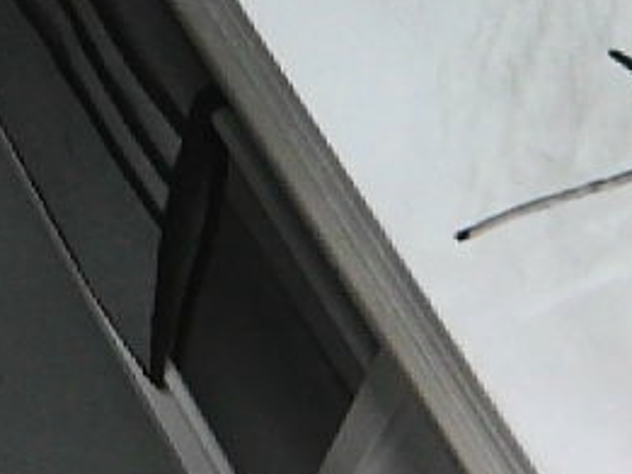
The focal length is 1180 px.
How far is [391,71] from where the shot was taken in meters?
0.368

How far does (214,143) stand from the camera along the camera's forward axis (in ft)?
1.832

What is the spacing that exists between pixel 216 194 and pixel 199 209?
1.5 centimetres

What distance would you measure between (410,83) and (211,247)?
0.284 m

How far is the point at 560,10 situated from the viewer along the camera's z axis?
0.339 m

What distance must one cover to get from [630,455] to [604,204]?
71mm

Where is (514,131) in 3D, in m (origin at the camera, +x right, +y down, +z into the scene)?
(0.057, -0.031, 0.343)

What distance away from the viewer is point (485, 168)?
0.347 m

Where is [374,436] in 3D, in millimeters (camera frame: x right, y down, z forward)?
(24, 83, 492)

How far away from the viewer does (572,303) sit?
1.074 feet

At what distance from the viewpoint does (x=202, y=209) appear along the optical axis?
60.6 centimetres

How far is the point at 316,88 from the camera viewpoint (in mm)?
383

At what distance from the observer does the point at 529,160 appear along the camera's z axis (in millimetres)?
340

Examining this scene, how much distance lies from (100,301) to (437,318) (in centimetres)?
46.8

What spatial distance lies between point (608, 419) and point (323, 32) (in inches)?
6.02

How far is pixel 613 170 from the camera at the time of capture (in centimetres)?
32.4

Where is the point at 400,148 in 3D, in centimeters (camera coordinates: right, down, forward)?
(2.6, -2.7, 36.4)
